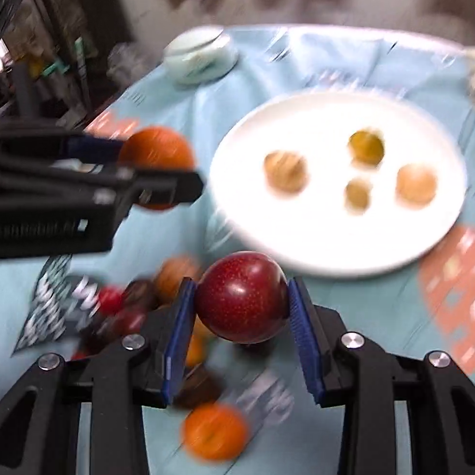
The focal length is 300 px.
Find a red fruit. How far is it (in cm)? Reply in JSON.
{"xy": [241, 296], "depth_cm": 9.9}
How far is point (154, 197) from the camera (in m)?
0.123
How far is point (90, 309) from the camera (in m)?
0.261
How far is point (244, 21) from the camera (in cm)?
110.0
